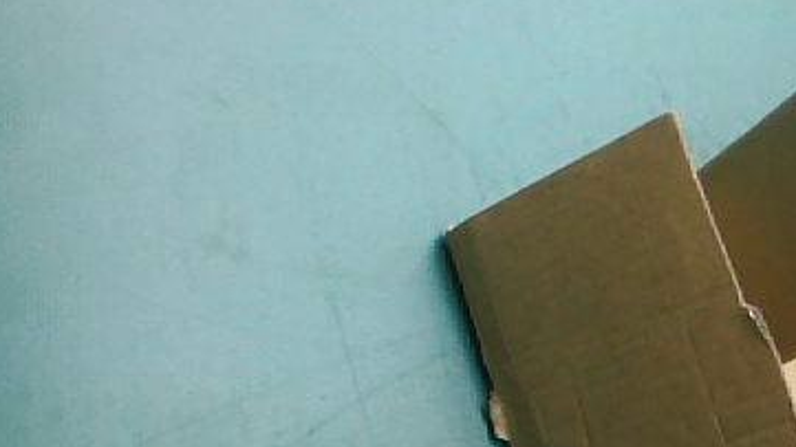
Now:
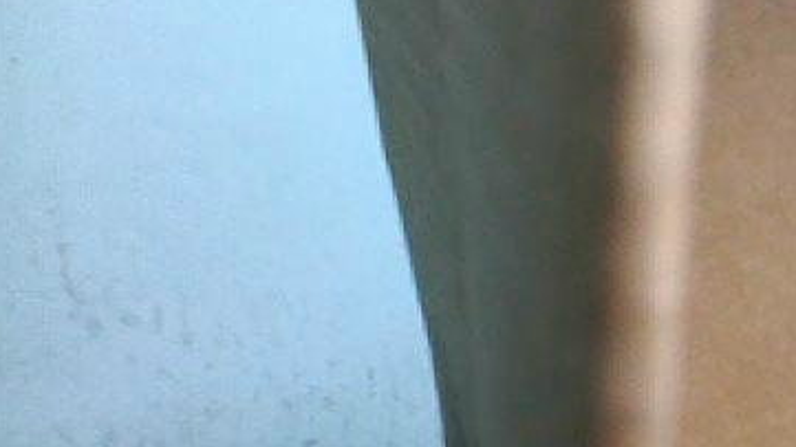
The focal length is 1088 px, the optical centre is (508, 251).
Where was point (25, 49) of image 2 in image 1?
out of view
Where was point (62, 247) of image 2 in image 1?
[677, 91]
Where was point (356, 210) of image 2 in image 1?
out of view
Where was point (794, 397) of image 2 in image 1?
out of view
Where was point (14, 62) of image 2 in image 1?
out of view
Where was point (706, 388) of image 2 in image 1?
out of view
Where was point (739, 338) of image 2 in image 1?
out of view
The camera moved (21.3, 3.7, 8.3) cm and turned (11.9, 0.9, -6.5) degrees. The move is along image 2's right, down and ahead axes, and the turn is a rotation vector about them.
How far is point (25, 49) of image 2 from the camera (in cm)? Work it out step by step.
Match in image 1: out of view, so can't triangulate
Depth ≈ 39.4 cm
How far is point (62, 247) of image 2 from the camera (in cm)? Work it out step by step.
Match in image 1: (677, 91)
Lens distortion: small
Corrected for the turn = (677, 91) rotated by (-11.9, -0.9, 6.5) degrees = (662, 337)
Parallax in x = 662 - 62 = 600 px
Pixels from centre = 662 - 508 = 154 px
Depth = (focal length × move right - pixels from centre × move ahead) / parallax = (1088 × 21.3 - 154 × 8.3) / 600 = (23174.4 - 1278.2) / 600 = 21896.2 / 600 = 36.5 cm
